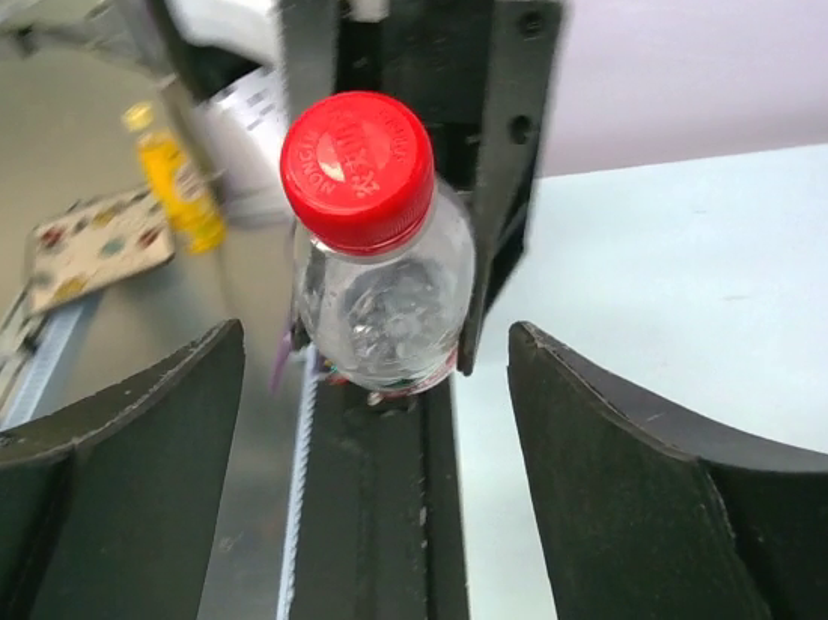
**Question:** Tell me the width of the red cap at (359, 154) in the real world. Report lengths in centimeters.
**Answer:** Maybe 2.9 cm.

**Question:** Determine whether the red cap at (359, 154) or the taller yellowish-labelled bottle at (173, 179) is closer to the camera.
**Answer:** Closer: the red cap

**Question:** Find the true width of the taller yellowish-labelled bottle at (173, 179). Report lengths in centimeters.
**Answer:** Close to 6.2 cm.

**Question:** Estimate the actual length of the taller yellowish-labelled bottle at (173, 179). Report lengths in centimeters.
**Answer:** 22.0 cm end to end.

